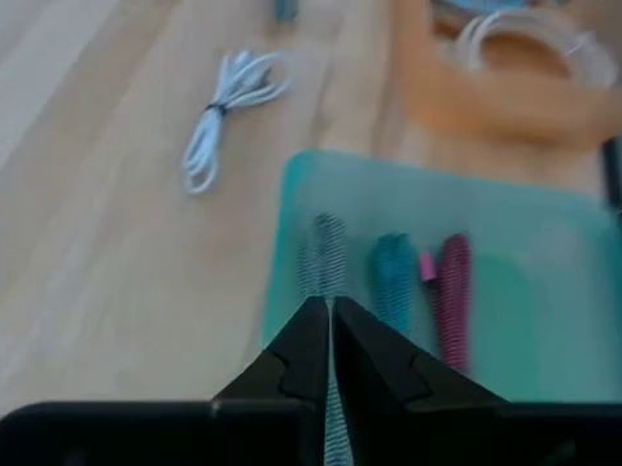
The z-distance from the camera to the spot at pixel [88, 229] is 0.26 metres.
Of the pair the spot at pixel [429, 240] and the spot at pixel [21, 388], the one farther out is the spot at pixel [429, 240].
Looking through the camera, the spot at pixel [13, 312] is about 0.23 metres away.
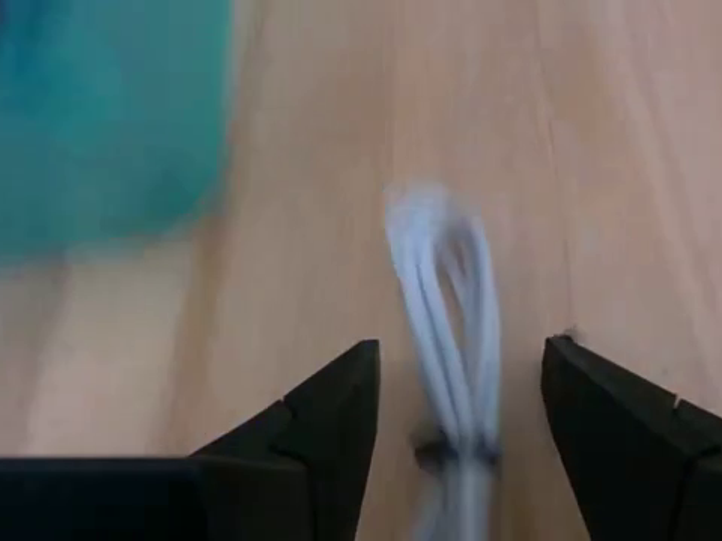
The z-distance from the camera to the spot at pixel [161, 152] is 0.16 metres.
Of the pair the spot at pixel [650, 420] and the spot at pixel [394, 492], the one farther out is the spot at pixel [394, 492].
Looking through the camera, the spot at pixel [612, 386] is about 0.07 metres away.
